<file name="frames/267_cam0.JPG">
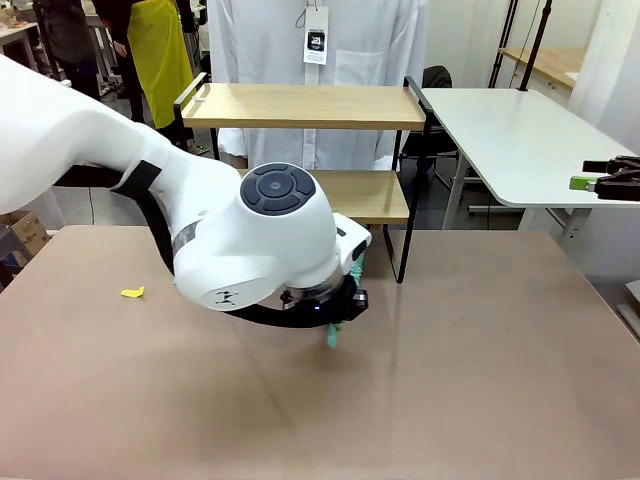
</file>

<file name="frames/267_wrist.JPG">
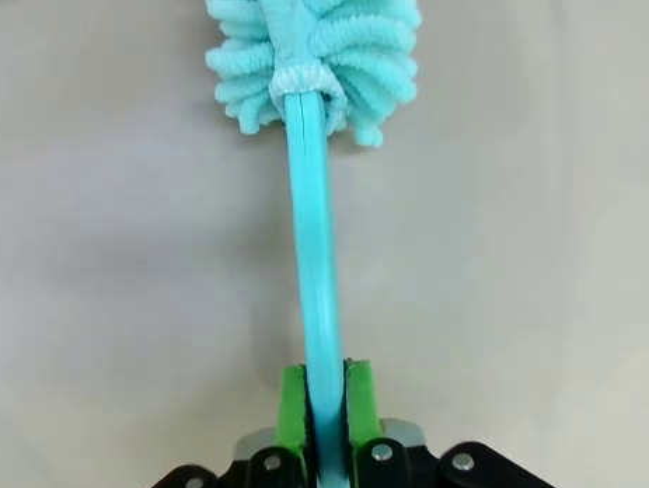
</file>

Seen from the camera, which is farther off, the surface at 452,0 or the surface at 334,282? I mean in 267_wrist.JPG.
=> the surface at 452,0
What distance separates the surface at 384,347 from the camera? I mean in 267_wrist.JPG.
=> 0.210 metres
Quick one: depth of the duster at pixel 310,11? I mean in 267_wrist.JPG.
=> 0.135 metres
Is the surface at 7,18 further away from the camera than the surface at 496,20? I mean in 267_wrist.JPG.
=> no
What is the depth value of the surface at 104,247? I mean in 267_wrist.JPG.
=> 0.189 metres
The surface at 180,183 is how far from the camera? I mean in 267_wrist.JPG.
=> 0.194 metres
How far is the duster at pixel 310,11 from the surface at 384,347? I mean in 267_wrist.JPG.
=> 0.136 metres
